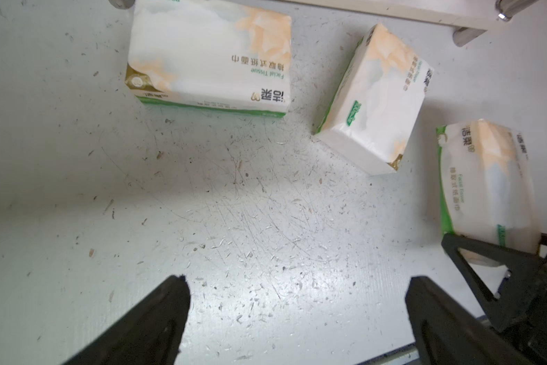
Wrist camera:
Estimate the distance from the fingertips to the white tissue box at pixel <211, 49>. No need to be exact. 184 millimeters
